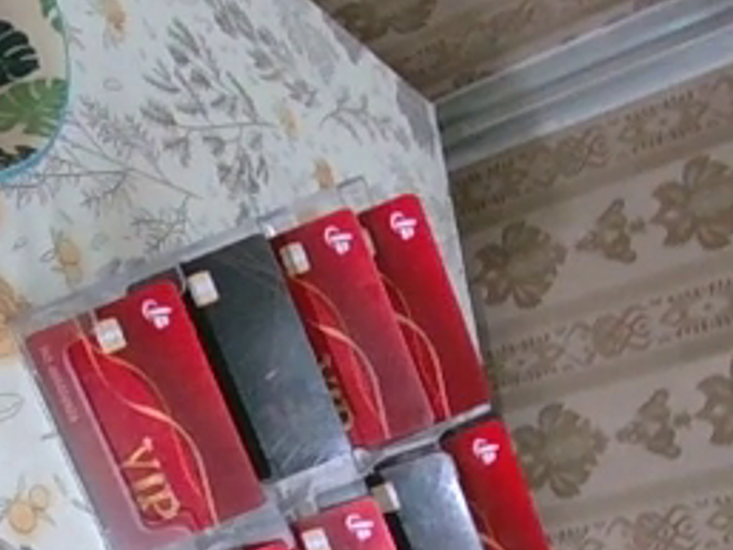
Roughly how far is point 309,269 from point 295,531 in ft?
0.316

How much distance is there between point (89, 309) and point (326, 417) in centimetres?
9.2

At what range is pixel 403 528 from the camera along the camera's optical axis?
0.417m

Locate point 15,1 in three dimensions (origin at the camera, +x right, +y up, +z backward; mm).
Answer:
(-111, 85, -360)

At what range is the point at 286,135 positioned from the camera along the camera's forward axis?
1.982 feet

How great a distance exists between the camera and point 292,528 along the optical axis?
401 millimetres

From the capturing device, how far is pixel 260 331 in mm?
395

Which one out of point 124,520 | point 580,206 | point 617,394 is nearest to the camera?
point 124,520

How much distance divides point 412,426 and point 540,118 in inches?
18.47

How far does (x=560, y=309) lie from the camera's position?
80.4 cm

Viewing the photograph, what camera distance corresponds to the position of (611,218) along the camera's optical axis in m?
0.803

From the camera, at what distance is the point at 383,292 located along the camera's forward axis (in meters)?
0.413

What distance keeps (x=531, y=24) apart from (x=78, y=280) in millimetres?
464

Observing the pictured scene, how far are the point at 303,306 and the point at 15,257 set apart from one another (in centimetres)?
10.4

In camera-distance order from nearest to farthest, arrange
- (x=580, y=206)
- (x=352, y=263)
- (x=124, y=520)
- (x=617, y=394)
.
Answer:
(x=124, y=520) → (x=352, y=263) → (x=617, y=394) → (x=580, y=206)

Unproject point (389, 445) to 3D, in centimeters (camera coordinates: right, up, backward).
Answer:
(0.8, -6.5, -41.8)

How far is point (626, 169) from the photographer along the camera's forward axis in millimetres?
809

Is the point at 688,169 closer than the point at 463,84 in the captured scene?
Yes

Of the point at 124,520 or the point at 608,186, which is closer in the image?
the point at 124,520

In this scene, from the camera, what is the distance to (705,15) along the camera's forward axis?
2.555ft

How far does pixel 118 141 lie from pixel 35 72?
0.364ft

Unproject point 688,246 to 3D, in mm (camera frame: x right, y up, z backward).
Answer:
(218, 18, -769)
